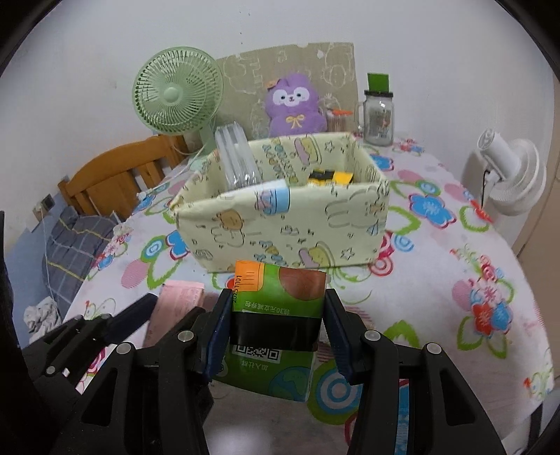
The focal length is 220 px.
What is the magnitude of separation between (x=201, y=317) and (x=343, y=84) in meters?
0.636

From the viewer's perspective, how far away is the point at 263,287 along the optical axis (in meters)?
0.110

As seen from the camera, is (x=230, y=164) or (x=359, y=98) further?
(x=359, y=98)

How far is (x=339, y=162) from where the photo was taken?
0.916 ft

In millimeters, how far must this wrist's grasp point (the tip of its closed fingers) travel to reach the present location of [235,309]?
33

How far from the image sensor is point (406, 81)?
1.350ft

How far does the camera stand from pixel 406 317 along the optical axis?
164 mm

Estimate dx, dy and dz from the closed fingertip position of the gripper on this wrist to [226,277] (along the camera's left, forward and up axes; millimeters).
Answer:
(59, 108, -6)

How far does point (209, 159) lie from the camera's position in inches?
10.20

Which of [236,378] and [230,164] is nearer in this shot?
[236,378]

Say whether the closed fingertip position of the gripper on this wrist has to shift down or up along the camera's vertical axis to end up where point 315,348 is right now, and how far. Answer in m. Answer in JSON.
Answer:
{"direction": "down", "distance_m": 0.018}

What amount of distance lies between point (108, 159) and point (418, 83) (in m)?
1.134

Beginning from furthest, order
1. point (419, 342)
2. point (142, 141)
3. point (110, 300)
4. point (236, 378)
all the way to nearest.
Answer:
1. point (142, 141)
2. point (110, 300)
3. point (419, 342)
4. point (236, 378)

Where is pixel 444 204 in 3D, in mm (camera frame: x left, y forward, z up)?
(-265, 266, 57)

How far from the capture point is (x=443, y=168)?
349 millimetres

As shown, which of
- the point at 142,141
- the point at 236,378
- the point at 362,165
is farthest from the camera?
the point at 142,141

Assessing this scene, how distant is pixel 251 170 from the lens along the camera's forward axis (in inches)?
9.93

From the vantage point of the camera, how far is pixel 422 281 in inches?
7.31

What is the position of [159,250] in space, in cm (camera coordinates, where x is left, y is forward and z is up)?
(18.2, 29.5, -1.6)

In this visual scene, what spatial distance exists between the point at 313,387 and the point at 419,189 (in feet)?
1.096

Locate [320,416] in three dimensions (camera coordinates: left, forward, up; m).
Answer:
(-0.032, 0.120, -0.133)

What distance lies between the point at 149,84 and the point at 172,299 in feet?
1.501

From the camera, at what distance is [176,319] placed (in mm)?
132

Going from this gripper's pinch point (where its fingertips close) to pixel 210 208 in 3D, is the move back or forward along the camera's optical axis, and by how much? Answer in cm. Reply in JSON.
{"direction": "forward", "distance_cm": 4.0}

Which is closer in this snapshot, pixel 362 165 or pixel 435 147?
pixel 362 165

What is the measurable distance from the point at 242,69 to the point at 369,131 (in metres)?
0.386

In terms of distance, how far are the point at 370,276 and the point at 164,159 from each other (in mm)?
754
